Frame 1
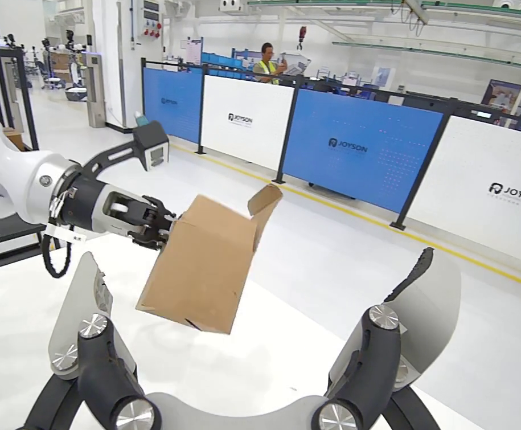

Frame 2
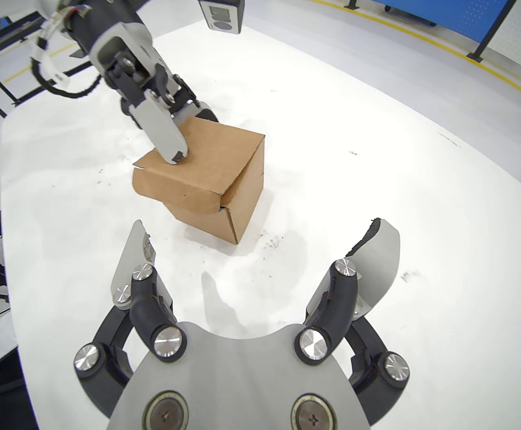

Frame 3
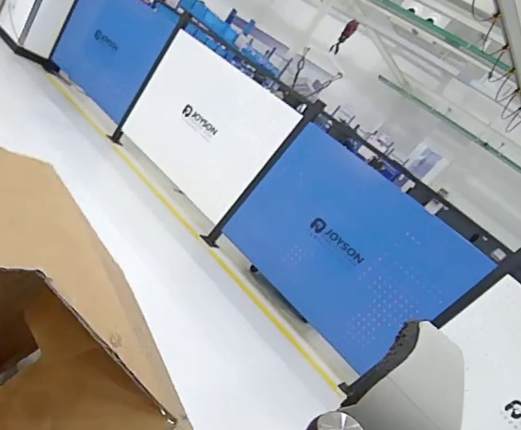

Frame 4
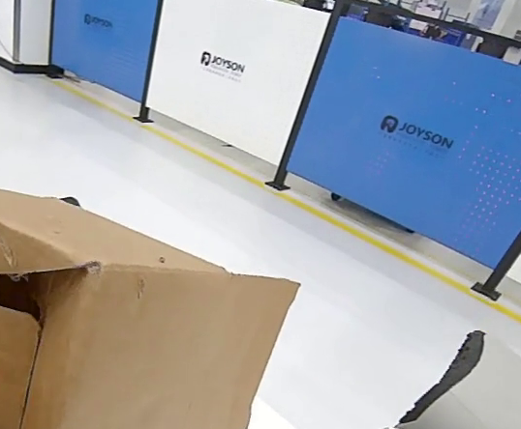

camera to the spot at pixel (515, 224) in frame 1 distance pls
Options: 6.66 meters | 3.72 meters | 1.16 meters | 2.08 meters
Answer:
2.08 meters
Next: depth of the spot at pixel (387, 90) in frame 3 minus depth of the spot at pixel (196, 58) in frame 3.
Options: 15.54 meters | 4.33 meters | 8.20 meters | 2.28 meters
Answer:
2.28 meters
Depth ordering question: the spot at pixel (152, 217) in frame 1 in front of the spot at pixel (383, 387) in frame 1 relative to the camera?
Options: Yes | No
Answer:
No
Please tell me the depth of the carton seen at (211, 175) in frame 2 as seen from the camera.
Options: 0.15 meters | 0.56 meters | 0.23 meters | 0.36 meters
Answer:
0.15 meters
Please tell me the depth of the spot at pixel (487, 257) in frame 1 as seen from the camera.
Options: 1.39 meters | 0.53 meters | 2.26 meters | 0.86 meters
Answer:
2.26 meters
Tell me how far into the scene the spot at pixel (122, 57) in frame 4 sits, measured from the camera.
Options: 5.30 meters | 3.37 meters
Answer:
3.37 meters
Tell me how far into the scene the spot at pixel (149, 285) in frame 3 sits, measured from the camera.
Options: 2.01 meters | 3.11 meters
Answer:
2.01 meters
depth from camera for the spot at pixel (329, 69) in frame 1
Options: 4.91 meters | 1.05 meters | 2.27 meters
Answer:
4.91 meters
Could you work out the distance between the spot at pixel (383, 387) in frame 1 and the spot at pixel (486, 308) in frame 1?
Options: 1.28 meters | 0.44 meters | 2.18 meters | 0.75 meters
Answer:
2.18 meters
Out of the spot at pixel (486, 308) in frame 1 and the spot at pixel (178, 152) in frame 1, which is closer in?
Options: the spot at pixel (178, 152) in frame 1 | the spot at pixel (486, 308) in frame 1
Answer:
the spot at pixel (486, 308) in frame 1
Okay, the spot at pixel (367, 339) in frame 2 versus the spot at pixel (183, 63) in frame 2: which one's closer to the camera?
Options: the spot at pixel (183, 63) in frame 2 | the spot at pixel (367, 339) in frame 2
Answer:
the spot at pixel (367, 339) in frame 2
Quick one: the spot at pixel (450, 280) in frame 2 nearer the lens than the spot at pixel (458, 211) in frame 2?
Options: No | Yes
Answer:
Yes
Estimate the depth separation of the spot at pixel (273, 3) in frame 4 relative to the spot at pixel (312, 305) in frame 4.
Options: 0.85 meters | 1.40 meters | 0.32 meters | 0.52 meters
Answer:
0.85 meters
